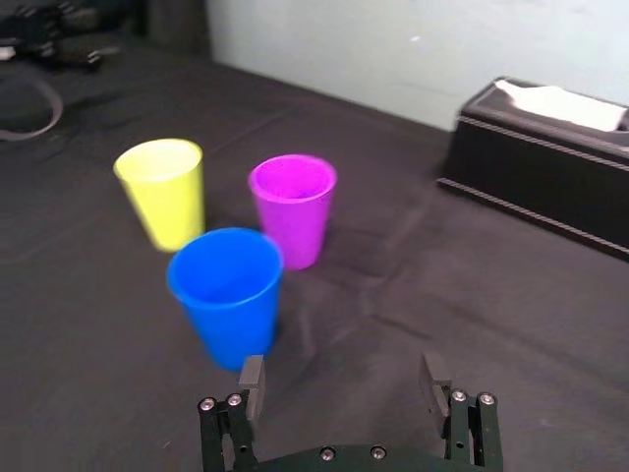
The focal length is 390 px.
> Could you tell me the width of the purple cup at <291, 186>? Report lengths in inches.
Something like 2.3 in.
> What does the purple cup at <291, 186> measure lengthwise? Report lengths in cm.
Roughly 9.0 cm.
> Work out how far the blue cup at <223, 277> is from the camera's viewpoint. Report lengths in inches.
Approximately 10.5 in.
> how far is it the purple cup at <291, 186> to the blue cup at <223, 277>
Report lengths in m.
Estimated: 0.109 m.
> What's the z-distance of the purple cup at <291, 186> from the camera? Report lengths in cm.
The camera is 33.6 cm from the purple cup at <291, 186>.
